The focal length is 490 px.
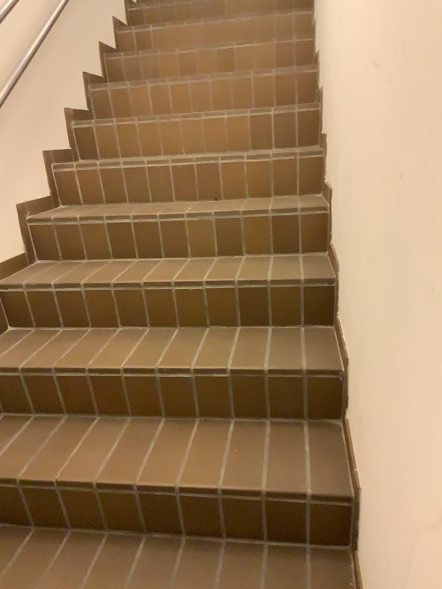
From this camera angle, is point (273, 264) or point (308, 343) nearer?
point (308, 343)

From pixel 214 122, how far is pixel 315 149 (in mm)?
517

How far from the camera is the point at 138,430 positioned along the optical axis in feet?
4.71

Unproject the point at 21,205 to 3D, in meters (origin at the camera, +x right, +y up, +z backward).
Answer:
(-0.78, 0.32, -1.90)

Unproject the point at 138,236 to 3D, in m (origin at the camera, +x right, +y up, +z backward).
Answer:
(-0.32, 0.20, -1.89)

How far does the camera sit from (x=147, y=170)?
211 centimetres

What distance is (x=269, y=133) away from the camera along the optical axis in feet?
7.26

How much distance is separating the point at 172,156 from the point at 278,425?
1247 millimetres

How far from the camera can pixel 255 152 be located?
2098 millimetres

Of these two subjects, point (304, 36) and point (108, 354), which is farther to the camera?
point (304, 36)

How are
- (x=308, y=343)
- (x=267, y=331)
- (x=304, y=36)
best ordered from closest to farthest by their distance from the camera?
(x=308, y=343) < (x=267, y=331) < (x=304, y=36)

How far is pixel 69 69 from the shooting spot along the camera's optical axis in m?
2.34

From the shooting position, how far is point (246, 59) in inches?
107

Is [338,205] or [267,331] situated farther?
[267,331]

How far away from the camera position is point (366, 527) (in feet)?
3.13

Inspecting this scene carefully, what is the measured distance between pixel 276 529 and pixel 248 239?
1.00 metres

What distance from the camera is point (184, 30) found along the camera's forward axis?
3088 millimetres

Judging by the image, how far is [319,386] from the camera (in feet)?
4.50

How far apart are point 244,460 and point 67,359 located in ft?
2.07

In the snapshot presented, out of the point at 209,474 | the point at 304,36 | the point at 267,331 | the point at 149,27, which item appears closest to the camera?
the point at 209,474

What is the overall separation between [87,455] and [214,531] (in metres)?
0.39

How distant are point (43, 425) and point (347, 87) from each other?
128 centimetres

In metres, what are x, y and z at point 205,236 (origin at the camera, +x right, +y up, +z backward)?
(-0.06, 0.19, -1.86)
